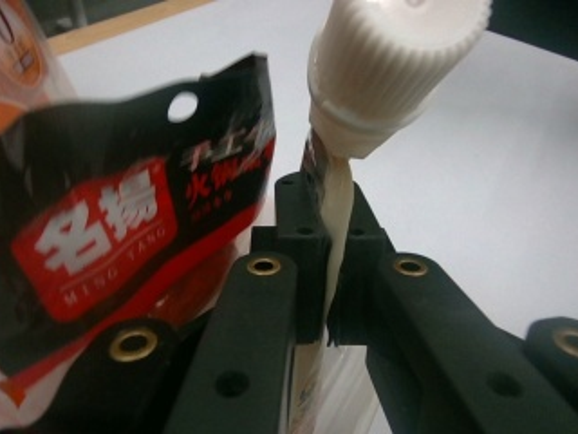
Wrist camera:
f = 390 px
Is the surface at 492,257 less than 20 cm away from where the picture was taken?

No.

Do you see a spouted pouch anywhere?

Yes.

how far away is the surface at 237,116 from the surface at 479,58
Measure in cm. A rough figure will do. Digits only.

46

